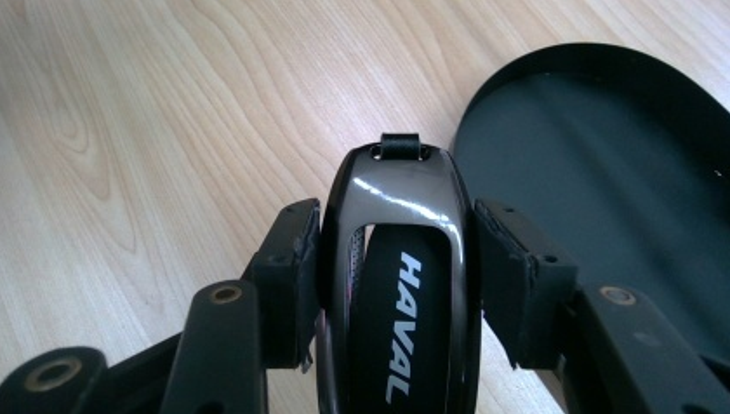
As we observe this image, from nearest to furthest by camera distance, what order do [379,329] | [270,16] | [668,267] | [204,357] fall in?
[204,357] → [379,329] → [668,267] → [270,16]

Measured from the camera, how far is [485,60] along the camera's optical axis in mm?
247

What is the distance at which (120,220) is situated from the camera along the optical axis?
0.750 feet

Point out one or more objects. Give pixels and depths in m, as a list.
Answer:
- glossy black car key (397, 286): 0.083 m

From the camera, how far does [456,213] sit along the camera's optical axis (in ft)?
0.28

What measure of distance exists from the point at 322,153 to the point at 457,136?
8.5 cm

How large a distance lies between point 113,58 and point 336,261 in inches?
10.32

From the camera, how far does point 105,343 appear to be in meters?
0.21

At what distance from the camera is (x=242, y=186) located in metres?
0.23

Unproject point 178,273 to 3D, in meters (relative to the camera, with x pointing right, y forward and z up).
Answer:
(-0.109, 0.220, -0.039)

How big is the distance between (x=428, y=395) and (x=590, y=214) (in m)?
0.19

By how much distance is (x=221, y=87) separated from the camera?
247mm

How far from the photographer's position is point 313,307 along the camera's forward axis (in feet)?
0.27

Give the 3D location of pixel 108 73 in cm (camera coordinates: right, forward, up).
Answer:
(-17.3, 25.2, 9.0)

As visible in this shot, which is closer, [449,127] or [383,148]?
[383,148]

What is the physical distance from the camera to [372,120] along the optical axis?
239mm

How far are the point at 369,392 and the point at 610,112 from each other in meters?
0.24
